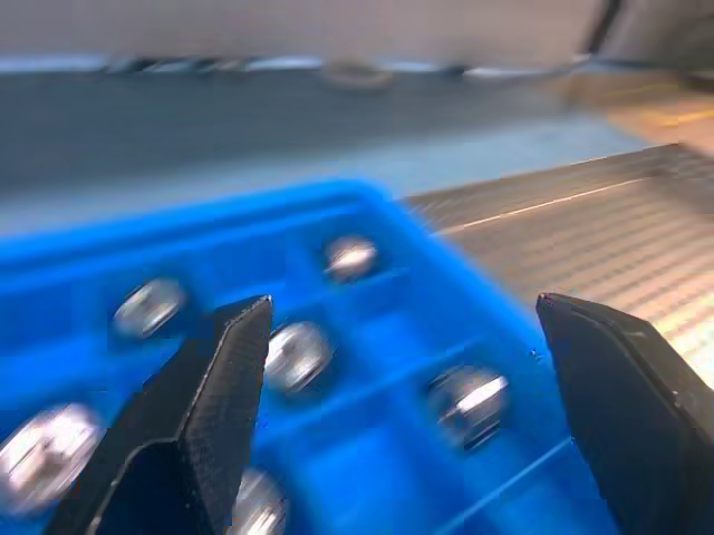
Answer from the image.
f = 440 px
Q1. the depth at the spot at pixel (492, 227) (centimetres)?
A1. 36.4 cm

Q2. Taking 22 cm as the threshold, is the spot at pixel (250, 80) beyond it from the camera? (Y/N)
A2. Y

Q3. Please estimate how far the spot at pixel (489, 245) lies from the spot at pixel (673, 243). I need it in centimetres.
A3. 18.6 cm

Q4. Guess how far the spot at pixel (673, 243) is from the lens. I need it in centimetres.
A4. 38.8 cm

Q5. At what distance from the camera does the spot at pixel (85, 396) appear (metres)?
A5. 0.170 m

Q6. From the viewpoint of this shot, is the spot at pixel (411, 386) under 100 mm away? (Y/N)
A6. N

